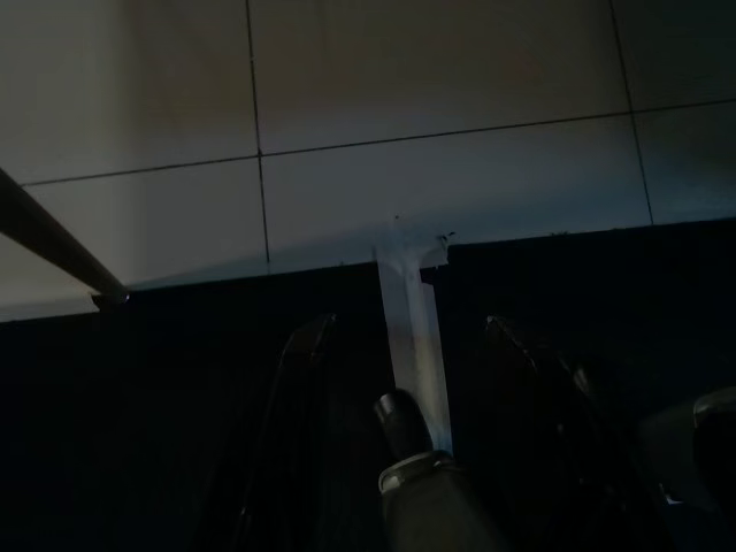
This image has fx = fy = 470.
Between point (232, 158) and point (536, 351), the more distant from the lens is point (232, 158).
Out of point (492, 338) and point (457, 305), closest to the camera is point (492, 338).
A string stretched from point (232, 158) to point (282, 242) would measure 0.159 m.
